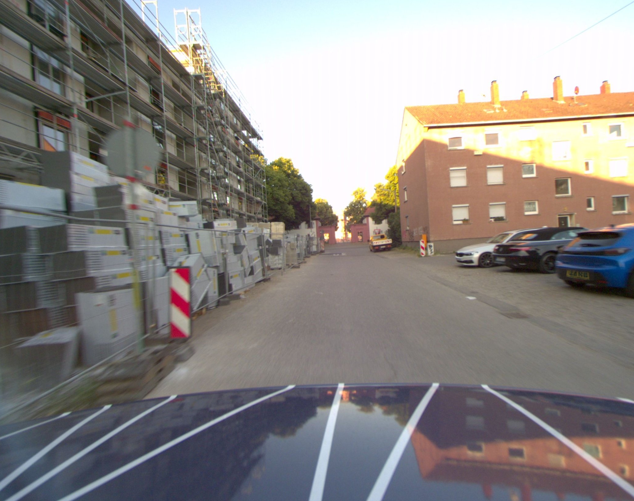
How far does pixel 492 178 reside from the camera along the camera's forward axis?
19.4 meters

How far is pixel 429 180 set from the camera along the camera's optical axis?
19.7 m

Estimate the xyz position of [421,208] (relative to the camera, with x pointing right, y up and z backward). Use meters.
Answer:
(8.40, 3.29, -21.32)

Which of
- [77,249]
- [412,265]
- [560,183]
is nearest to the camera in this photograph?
[77,249]

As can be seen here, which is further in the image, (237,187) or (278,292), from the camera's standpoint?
(237,187)

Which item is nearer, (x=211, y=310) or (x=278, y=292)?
(x=211, y=310)

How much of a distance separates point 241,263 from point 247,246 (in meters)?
1.11

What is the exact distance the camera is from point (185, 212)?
8220 mm

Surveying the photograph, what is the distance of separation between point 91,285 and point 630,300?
30.7 feet

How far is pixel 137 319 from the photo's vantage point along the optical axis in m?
4.81

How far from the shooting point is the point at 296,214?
55.6 meters

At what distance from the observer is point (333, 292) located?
347 inches

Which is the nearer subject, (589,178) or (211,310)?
(211,310)

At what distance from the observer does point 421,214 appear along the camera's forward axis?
848 inches

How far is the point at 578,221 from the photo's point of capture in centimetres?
1876

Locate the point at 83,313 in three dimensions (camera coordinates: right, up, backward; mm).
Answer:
(-3082, -828, -4054)

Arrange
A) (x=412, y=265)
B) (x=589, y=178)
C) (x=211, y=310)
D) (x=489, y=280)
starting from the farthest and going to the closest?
(x=589, y=178) → (x=412, y=265) → (x=489, y=280) → (x=211, y=310)

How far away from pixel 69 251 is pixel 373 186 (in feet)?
175

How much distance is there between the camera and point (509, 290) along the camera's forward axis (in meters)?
7.23

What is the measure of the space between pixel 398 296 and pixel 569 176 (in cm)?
2064

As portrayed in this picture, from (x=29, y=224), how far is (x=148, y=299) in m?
2.30

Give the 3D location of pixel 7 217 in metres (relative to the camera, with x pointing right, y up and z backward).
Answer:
(-4.65, 0.50, -4.68)

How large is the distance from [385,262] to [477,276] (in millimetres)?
8478
